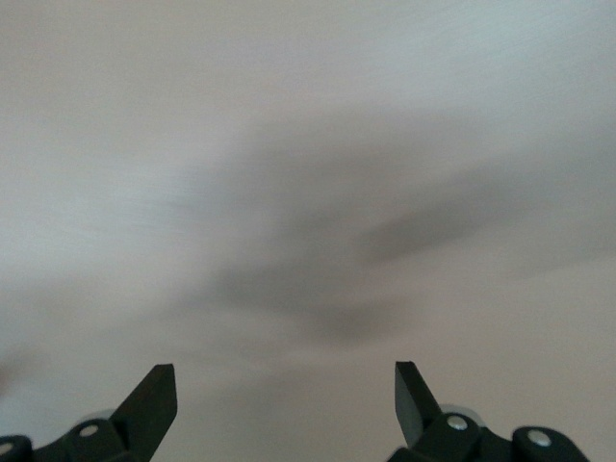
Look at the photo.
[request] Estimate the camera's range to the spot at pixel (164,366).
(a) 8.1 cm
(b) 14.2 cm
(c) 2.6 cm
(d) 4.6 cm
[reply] b
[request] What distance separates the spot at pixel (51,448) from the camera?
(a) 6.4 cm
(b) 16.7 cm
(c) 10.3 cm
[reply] c
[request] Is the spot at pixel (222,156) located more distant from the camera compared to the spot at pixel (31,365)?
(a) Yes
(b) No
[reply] b
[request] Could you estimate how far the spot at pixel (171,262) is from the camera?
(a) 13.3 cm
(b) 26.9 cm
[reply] b
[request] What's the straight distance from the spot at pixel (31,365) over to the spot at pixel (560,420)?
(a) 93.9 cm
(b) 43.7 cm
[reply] b
